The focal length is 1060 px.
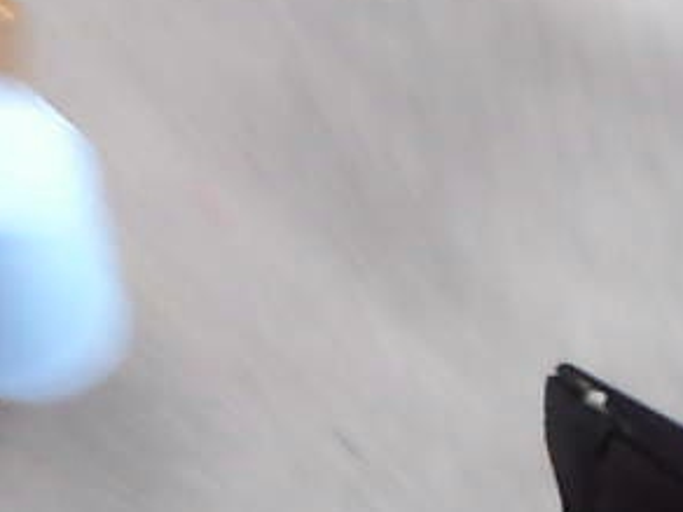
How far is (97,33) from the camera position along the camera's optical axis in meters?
0.588

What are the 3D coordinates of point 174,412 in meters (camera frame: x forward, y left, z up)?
(0.492, 0.078, -0.073)

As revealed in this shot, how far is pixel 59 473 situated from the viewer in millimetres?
466

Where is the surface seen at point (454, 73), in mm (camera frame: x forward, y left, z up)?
(637, -67, 109)

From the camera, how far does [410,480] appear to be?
0.507 metres

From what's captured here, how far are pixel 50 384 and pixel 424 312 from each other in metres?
0.198

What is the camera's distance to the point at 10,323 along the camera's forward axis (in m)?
0.397

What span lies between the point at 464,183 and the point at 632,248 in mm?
98

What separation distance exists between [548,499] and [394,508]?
0.076 meters

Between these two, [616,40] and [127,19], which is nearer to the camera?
[127,19]

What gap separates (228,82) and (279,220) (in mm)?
93

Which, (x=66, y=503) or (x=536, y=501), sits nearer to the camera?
(x=66, y=503)

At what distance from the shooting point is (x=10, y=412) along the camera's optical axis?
472 mm

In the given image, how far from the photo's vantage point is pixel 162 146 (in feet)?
1.844

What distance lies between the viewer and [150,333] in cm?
50.8

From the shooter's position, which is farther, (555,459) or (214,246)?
(214,246)

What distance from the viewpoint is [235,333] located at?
0.519 meters
